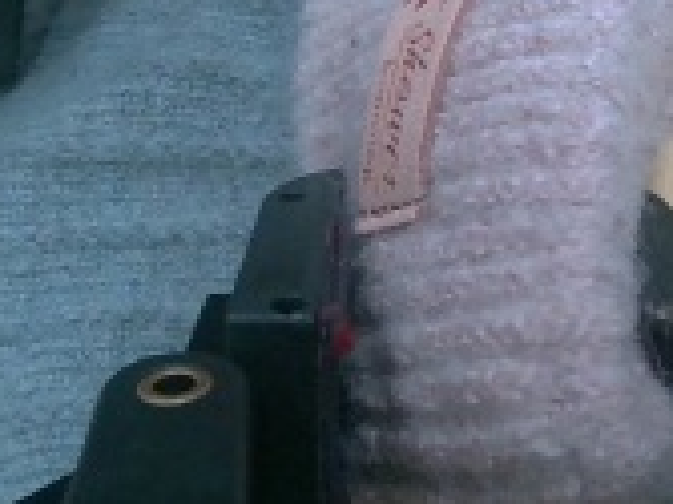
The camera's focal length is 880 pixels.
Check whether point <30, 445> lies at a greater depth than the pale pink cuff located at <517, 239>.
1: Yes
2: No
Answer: 1
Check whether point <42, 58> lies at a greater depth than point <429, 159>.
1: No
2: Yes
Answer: 2
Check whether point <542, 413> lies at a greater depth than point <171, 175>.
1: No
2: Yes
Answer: 1
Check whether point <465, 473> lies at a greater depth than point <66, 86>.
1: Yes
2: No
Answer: 2
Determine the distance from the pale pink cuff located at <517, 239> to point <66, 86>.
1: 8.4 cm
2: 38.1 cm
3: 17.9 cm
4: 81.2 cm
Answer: 1
